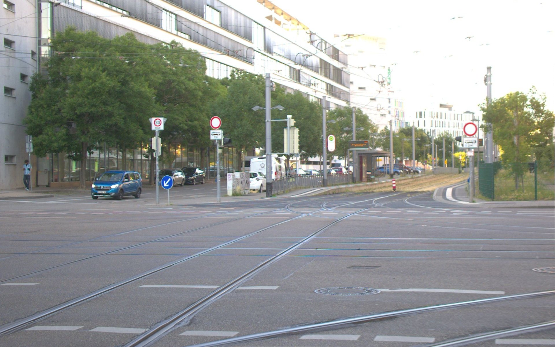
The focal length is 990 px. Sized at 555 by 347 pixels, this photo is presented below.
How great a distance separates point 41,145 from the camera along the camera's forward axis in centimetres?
6057

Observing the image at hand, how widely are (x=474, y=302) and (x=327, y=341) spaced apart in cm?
315

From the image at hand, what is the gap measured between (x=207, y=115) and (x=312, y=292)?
65417 mm

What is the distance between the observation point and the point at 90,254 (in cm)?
1871

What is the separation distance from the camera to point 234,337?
9.25m

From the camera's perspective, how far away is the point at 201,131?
7736cm

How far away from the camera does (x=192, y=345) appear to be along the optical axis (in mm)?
8858

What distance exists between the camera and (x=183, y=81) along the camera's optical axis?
7438 centimetres

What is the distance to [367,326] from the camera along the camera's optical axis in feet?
32.4

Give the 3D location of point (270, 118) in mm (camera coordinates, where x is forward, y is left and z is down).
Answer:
(63852, 310, -3278)

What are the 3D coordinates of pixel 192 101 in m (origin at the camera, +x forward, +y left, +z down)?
(77.85, 6.58, -5.38)

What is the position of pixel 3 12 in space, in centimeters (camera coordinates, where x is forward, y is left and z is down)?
(6093, 1677, -964)

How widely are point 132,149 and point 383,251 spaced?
52.7 meters

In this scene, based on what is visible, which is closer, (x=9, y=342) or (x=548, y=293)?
(x=9, y=342)

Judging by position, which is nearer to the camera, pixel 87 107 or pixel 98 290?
pixel 98 290

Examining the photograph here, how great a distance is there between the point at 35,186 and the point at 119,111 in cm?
931

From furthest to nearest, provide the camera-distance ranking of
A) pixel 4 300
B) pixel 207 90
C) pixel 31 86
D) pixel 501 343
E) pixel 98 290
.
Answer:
pixel 207 90, pixel 31 86, pixel 98 290, pixel 4 300, pixel 501 343

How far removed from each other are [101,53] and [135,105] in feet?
19.5

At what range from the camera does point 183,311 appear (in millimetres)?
10849

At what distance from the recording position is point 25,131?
64.5m

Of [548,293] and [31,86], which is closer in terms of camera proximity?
[548,293]

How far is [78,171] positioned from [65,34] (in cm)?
1011

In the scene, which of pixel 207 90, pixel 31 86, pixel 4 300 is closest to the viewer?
pixel 4 300
